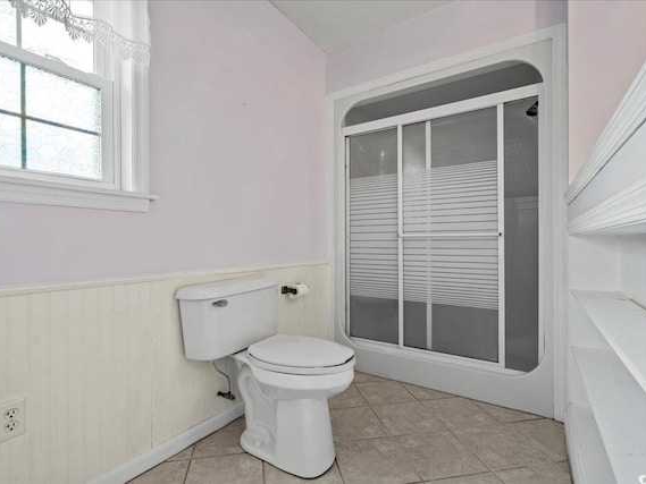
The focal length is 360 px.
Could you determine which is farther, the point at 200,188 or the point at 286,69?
the point at 286,69

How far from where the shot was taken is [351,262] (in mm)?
2578

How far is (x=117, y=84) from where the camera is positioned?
1387 millimetres

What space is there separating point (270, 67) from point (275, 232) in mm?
967

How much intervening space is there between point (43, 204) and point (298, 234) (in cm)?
139

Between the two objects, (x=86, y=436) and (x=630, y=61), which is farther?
(x=630, y=61)

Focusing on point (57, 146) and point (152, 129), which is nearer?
point (57, 146)

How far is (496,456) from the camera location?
152 centimetres

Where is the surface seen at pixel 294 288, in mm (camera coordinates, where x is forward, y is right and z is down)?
(2145, -173, 282)

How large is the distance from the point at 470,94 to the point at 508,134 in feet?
1.73

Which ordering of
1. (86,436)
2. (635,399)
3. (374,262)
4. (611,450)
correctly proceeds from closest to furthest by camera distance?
(611,450), (635,399), (86,436), (374,262)

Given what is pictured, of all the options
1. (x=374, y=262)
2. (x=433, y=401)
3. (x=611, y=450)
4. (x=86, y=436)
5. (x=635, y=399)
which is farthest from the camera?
(x=374, y=262)

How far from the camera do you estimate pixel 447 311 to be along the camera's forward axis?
2181mm

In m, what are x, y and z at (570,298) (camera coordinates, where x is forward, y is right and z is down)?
(1.56, 1.07, 0.25)

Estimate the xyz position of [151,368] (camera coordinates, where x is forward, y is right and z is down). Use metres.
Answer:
(1.43, -0.70, 0.52)

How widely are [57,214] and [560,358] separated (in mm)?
2261

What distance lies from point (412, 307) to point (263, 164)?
1.29m

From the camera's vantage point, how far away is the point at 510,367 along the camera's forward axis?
1982 millimetres

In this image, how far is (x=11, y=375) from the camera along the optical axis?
1.04 meters

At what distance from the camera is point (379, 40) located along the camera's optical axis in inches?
92.7

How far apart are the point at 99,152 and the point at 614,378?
2003 mm

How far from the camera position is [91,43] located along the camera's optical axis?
4.42 ft

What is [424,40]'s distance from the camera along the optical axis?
2.20 meters
